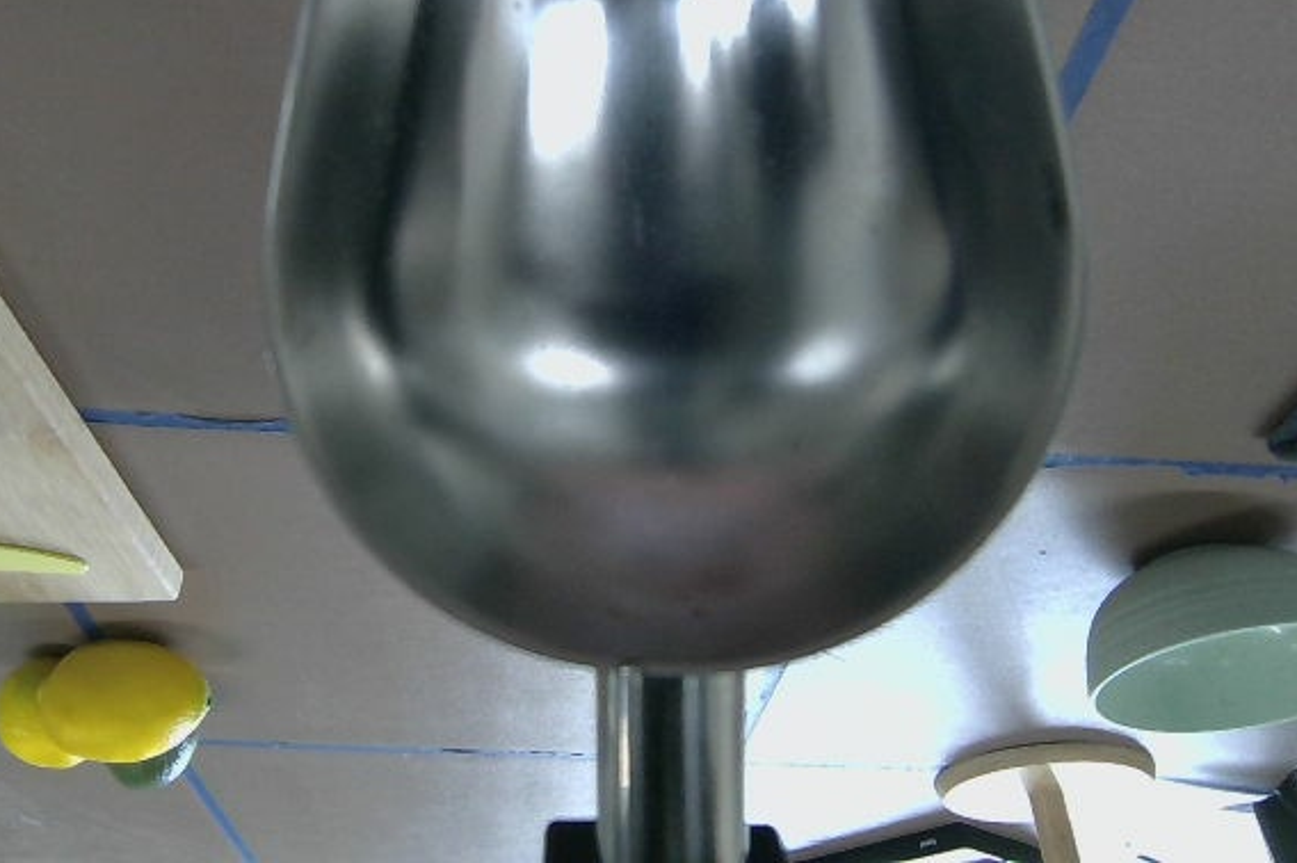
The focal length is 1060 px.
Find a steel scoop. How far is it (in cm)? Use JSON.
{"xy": [674, 304], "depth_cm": 9.2}
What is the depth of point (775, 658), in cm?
10.3
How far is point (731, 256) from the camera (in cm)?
9.3
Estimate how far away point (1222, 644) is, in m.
0.537
